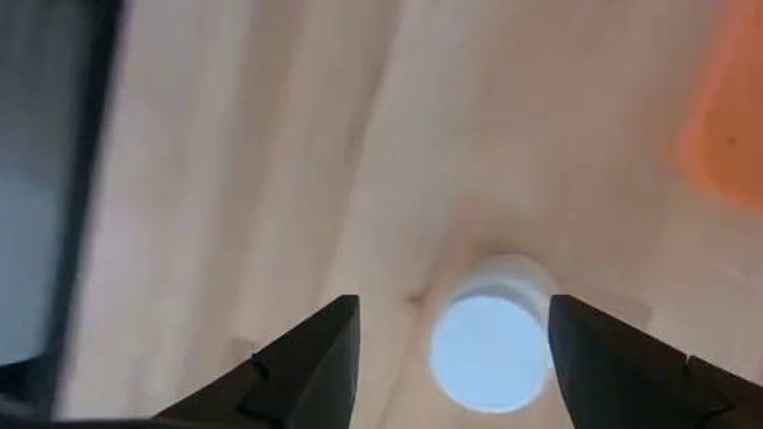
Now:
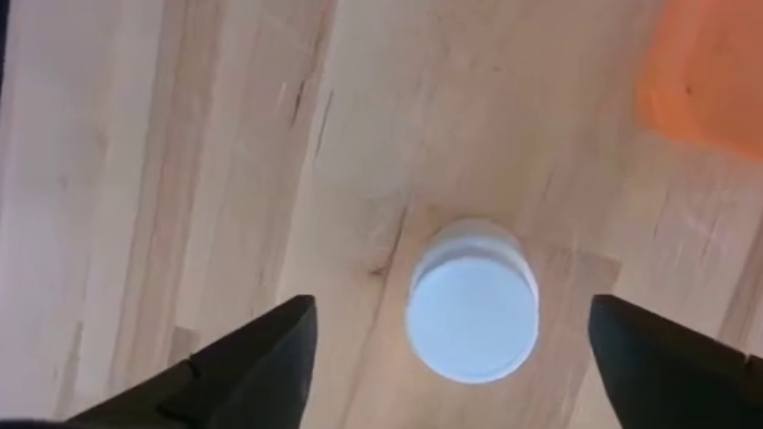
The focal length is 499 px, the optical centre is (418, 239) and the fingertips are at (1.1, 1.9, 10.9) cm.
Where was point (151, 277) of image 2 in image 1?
[217, 288]
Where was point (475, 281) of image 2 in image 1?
[493, 316]
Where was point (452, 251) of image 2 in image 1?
[482, 284]
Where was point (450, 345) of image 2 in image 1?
[466, 375]
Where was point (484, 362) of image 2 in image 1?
[499, 391]
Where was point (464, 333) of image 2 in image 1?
[480, 364]
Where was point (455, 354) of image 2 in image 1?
[475, 382]
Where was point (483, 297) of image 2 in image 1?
[500, 331]
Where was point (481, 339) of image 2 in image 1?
[495, 371]
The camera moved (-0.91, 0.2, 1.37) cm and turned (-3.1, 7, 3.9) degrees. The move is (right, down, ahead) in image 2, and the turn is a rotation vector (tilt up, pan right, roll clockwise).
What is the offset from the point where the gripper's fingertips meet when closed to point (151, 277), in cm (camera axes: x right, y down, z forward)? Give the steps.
In image 1: (217, 288)
Lens distortion: small
With the camera's turn undone = (217, 288) rotated by (3.1, -7, -3.9) degrees = (146, 279)
Disparity in x = 146 - 151 = -5 px, too small to triangulate
Depth by eye ≈ 22.2 cm
Right of the camera = (x - centre x) × depth / focal length = (151 - 418) × 22.2 / 499 = -11.9 cm
Down from the camera = (y - centre y) × depth / focal length = (277 - 239) × 22.2 / 499 = 1.7 cm
From the fingertips = (right, down, depth) - fingertips = (-11.9, 1.7, 22.2) - (1.1, 1.9, 10.9) = (-13.0, -0.2, 11.3) cm
Between the fingers? no
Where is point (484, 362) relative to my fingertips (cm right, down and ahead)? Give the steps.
In image 1: (499, 391)
Lens distortion: small
With the camera's turn undone = (499, 391) rotated by (3.1, -7, -3.9) degrees = (446, 357)
Disparity in x = 446 - 484 = -38 px
Pixels from centre = 446 - 418 = 28 px
Depth = (focal length × move right - pixels from centre × move ahead) / disparity = (499 × (-0.91) - 28 × 1.37) / (-38) = (-454.09 - 38.36) / (-38) = -492.45 / (-38) = 13.0 cm
Right of the camera = (x - centre x) × depth / focal length = (484 - 418) × 13.0 / 499 = 1.7 cm
Down from the camera = (y - centre y) × depth / focal length = (362 - 239) × 13.0 / 499 = 3.2 cm
From the fingertips = (right, down, depth) - fingertips = (1.7, 3.2, 13.0) - (1.1, 1.9, 10.9) = (0.6, 1.3, 2.1) cm
Between the fingers? no
